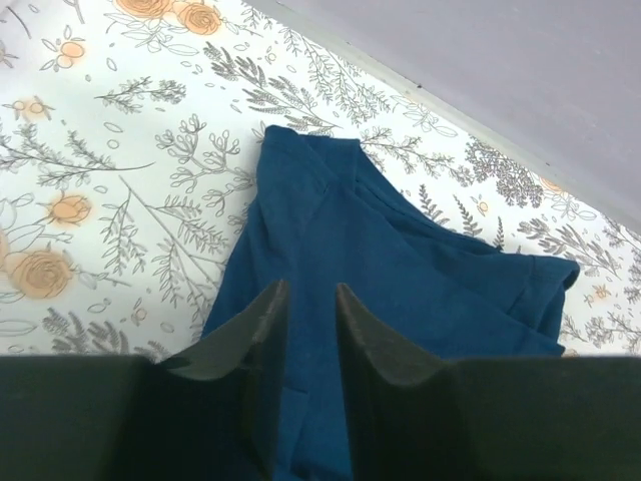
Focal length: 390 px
[request] What is the projected distance from the fingertips to the blue cloth at 328,222 along the approach direction? Measure in cm.
[reply] 9.4 centimeters.
[request] to reach the blue cloth at 328,222 do the jaws go right? Answer yes or no.
[reply] Yes.
